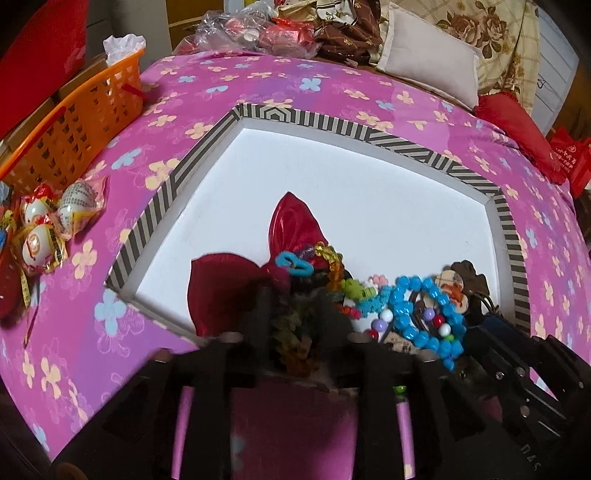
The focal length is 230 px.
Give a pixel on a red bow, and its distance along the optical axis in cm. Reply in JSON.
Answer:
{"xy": [291, 225], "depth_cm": 15.1}

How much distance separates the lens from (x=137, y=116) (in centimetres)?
28.2

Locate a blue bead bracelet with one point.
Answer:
(424,317)

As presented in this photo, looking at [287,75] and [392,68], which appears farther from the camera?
[392,68]

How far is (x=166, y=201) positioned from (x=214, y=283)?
92 mm

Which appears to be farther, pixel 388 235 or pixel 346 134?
pixel 346 134

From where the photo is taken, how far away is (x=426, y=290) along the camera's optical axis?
14.3 centimetres

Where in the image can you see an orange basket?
[74,126]

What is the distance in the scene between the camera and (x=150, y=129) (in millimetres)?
258

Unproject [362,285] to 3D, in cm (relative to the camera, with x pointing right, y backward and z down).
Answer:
(4.8, -14.8, 3.0)

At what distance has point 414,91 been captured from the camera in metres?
0.386

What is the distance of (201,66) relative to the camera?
1.252ft

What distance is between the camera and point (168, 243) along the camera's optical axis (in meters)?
0.166

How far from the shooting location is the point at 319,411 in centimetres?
11.4

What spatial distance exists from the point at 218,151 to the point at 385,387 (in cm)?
23.3

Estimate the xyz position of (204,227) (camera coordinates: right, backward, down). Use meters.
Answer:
(-0.072, -0.175, -0.011)

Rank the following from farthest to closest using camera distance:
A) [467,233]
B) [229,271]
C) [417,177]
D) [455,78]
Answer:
[455,78]
[417,177]
[467,233]
[229,271]

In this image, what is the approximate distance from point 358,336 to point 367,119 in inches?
12.25

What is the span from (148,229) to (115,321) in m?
0.081

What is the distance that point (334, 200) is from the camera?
0.195 m
